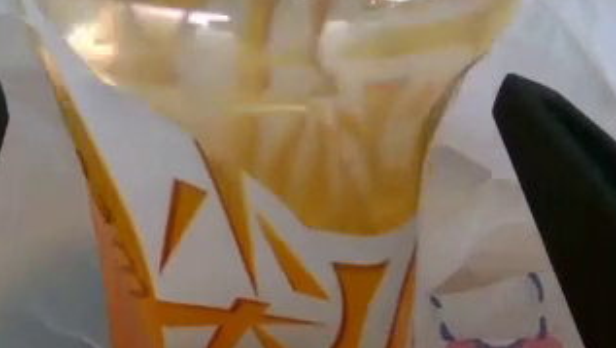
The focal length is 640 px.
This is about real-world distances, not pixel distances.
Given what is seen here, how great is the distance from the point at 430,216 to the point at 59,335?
129 millimetres

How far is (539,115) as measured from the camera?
4.58 inches

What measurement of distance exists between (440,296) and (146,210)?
0.17 metres

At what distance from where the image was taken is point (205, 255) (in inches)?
2.88

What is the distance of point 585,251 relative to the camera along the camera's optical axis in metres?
0.10

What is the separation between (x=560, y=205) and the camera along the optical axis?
0.11m

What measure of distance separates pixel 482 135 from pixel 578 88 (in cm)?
2.7

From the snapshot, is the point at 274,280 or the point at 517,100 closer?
the point at 274,280

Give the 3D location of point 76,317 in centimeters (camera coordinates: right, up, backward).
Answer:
(-6.9, -4.3, -18.4)

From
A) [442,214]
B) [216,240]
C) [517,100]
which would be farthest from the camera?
[442,214]

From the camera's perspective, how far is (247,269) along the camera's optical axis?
2.93 inches

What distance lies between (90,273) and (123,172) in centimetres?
13.3

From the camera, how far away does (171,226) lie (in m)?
0.07

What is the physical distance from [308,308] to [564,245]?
51mm

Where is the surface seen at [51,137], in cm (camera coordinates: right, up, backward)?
(-6.5, 0.9, -15.3)

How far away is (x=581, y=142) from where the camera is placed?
110 millimetres

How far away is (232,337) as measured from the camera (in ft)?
0.26

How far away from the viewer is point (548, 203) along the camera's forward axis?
0.11 m

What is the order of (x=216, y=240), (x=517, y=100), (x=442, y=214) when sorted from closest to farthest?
(x=216, y=240), (x=517, y=100), (x=442, y=214)

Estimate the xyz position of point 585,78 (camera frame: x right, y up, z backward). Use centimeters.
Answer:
(7.4, 2.6, -18.4)
